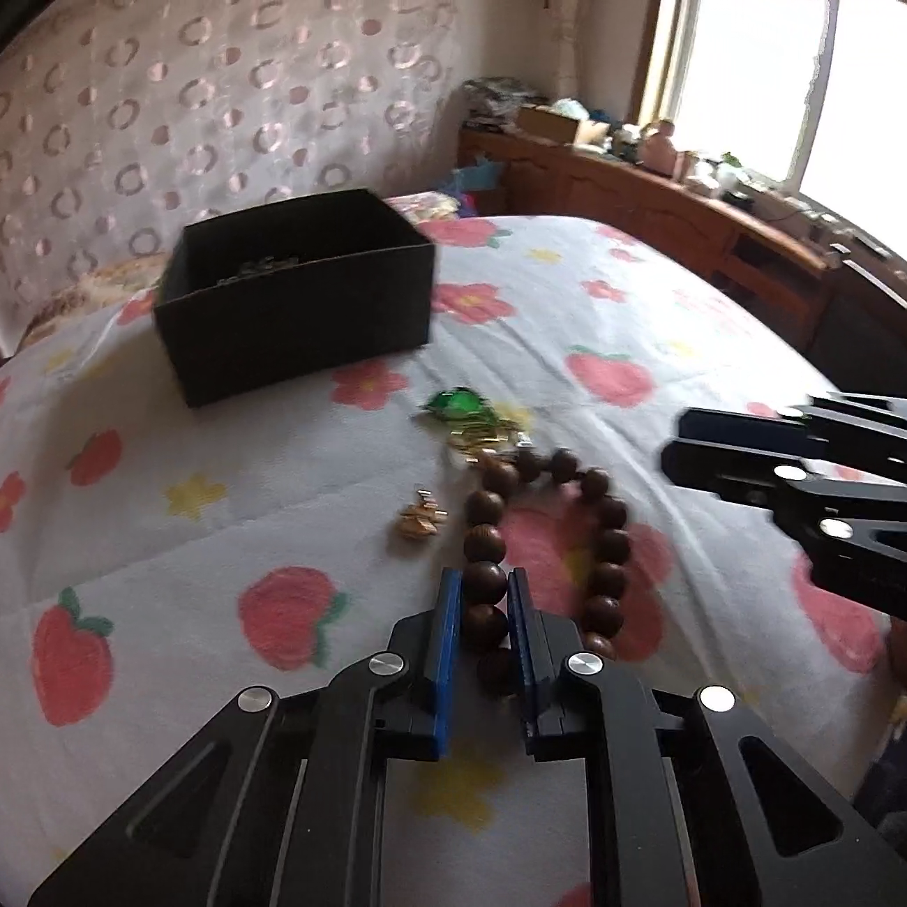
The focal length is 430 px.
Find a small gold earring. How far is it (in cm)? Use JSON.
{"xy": [421, 520], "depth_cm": 14.0}
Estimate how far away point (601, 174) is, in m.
1.233
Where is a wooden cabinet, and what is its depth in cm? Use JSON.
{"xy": [729, 216], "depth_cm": 94.6}
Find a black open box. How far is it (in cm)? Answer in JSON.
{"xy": [297, 306], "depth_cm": 15.8}
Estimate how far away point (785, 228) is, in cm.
104.4
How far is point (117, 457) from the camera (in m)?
0.143
